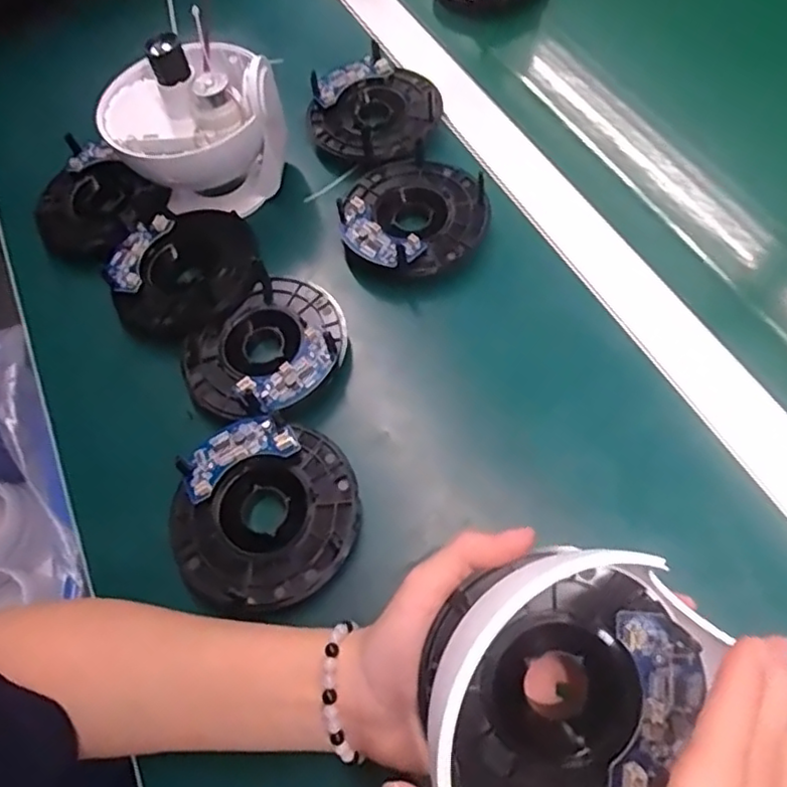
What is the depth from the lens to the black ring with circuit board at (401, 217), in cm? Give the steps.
Edges: (338, 214), (491, 214)
True size parallel to the image plane: about 10.7 cm
Size in pixels = 491 - 338 = 153 px
Focal length: about 640 px
Depth = focal length * true size / size in pixels = 640 * 10.7 / 153 = 44.8 cm
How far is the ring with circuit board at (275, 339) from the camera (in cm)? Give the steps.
Edges: (195, 406), (336, 300)
True size parallel to the image plane: about 11.2 cm
Size in pixels = sqrt((336 - 195)^2 + (406 - 300)^2) = 176 px
Depth = focal length * true size / size in pixels = 640 * 11.2 / 176 = 40.7 cm
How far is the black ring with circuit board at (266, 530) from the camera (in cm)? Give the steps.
Edges: (263, 416), (262, 617)
True size parallel to the image plane: about 11.0 cm
Size in pixels = sqrt((263 - 262)^2 + (617 - 416)^2) = 201 px
Depth = focal length * true size / size in pixels = 640 * 11.0 / 201 = 35.0 cm
